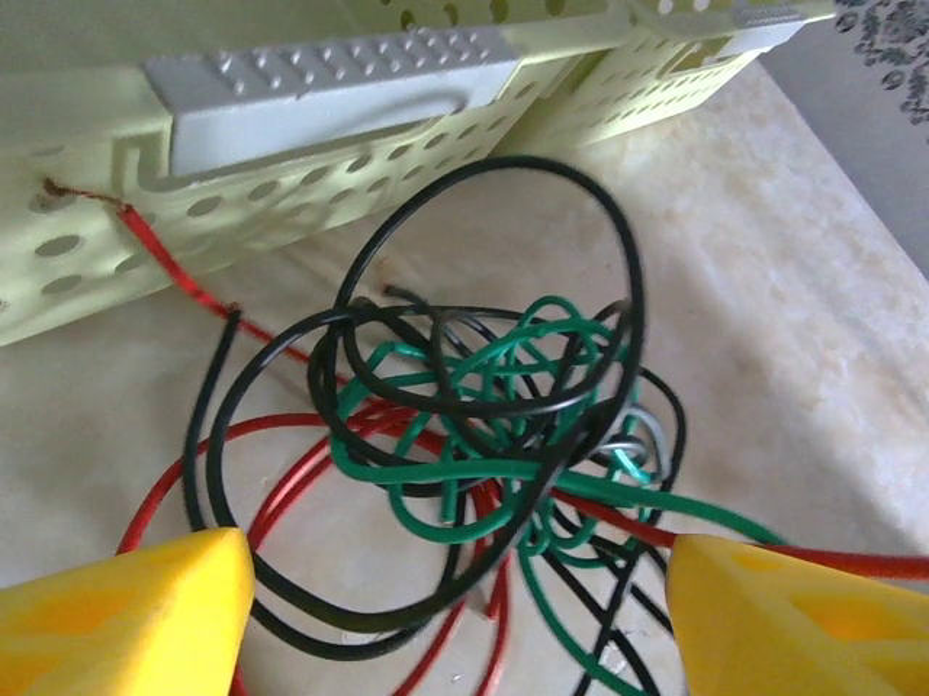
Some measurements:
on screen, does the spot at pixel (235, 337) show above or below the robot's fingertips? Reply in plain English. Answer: In the picture, the spot at pixel (235, 337) is above the robot's fingertips.
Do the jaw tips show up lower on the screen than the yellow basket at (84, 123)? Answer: Yes.
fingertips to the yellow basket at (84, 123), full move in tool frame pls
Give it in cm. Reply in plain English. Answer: 4.7 centimetres left, 6.7 centimetres up and 0.7 centimetres forward in the hand's frame.
